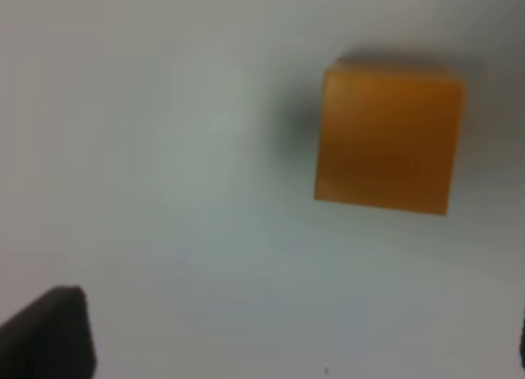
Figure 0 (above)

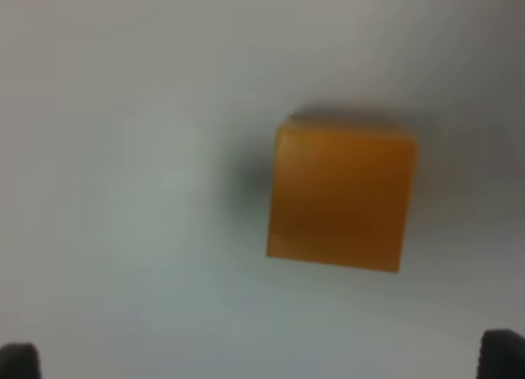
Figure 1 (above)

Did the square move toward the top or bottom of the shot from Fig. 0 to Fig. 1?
Bottom
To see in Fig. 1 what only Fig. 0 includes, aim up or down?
Down
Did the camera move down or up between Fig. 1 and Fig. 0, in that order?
Down
